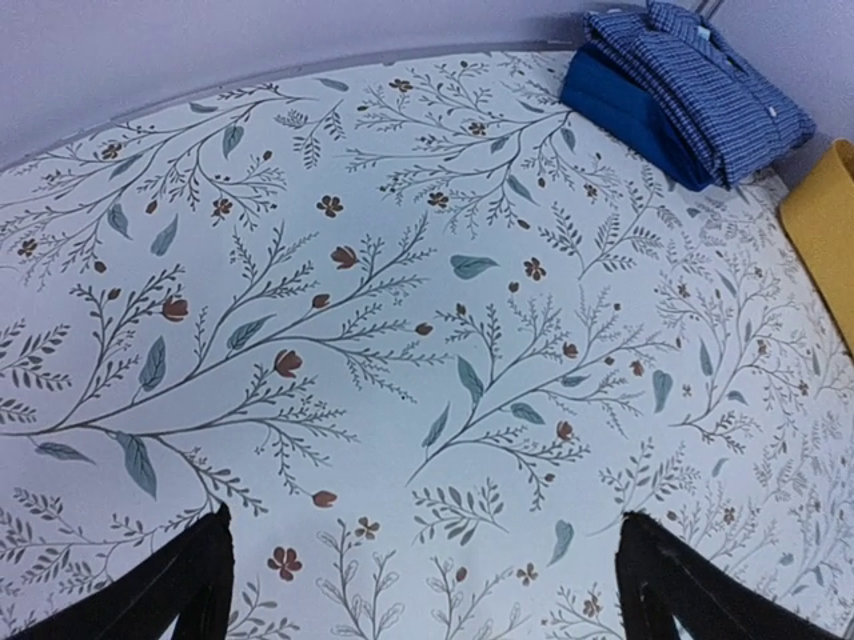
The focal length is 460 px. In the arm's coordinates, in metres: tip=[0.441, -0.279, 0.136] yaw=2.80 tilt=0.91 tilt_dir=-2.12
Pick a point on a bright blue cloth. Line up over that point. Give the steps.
Bright blue cloth: at (601, 92)
Going straight down, the gripper lands at: (360, 525)
Offset right in the image ≈ 0.197 m
Offset up in the image ≈ 0.354 m
Image right, in the arm's axes = (cos(yaw), sin(yaw)) = (cos(2.80), sin(2.80)) = (-0.942, 0.335)
Image up, in the arm's axes = (-sin(yaw), cos(yaw)) = (-0.335, -0.942)
Move = offset right × image right + offset up × image up = 0.197 × (-0.942, 0.335) + 0.354 × (-0.335, -0.942) = (-0.304, -0.267) m
New position = tip + move = (0.441, -0.279) + (-0.304, -0.267) = (0.137, -0.546) m
Length of the move = √((-0.304)² + (-0.267)²) = 0.405 m
Already lined up (within 0.02 m)? 0.405 ≥ 0.02, so no
